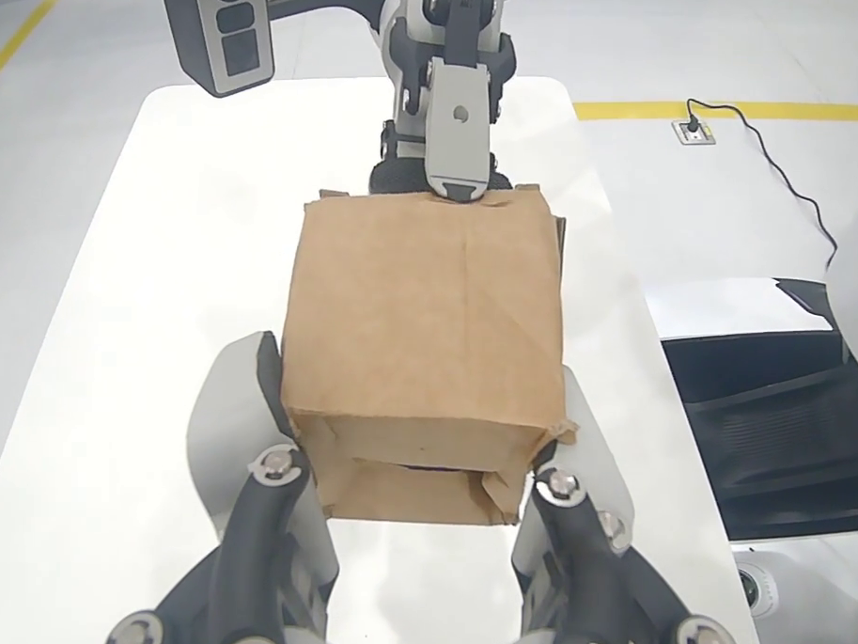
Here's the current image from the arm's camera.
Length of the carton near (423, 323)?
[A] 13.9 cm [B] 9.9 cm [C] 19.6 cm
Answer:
B
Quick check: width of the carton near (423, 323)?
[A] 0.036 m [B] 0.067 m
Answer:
B
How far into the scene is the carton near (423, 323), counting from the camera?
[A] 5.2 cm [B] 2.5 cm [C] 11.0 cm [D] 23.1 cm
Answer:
C
